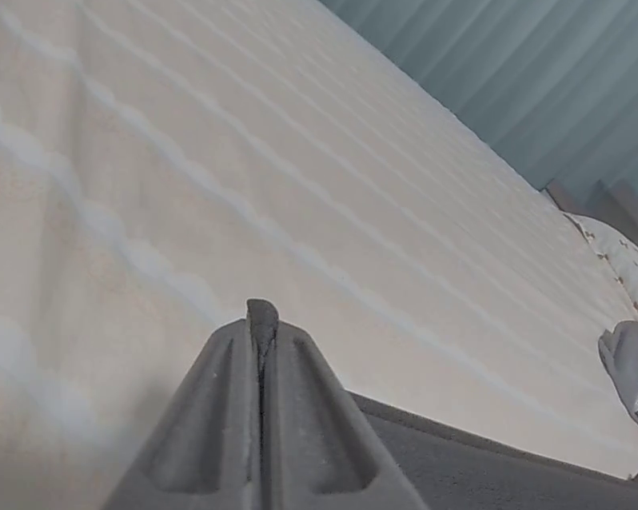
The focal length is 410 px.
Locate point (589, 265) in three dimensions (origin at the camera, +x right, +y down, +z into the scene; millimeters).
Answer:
(702, 66, 1029)

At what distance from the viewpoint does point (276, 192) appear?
0.292 metres

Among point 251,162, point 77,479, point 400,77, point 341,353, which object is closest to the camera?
point 77,479

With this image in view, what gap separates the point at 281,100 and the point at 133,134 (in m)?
0.205

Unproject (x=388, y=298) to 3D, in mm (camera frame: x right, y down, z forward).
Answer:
(50, 32, 312)

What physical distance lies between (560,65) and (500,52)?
25.7 cm

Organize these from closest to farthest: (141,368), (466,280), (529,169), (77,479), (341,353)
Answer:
(77,479)
(141,368)
(341,353)
(466,280)
(529,169)

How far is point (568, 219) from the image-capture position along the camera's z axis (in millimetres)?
1374

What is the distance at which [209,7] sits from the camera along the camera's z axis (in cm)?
42.6

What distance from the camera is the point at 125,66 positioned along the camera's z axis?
250 mm

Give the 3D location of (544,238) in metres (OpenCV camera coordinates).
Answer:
(0.473, -0.012, 0.851)

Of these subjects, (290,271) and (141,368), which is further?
(290,271)

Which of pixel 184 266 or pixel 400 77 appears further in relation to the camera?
pixel 400 77

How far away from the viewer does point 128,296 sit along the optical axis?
170 mm

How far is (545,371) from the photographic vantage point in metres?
0.427

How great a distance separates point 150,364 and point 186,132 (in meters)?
0.161

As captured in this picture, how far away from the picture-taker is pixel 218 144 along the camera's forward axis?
0.278 meters

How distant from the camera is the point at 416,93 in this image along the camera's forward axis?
0.981m

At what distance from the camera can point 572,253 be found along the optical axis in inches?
38.64

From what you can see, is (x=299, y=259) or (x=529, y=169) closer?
(x=299, y=259)

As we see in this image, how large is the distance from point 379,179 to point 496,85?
4.227 ft

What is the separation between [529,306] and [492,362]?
0.192 m

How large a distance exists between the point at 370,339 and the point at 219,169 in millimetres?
145
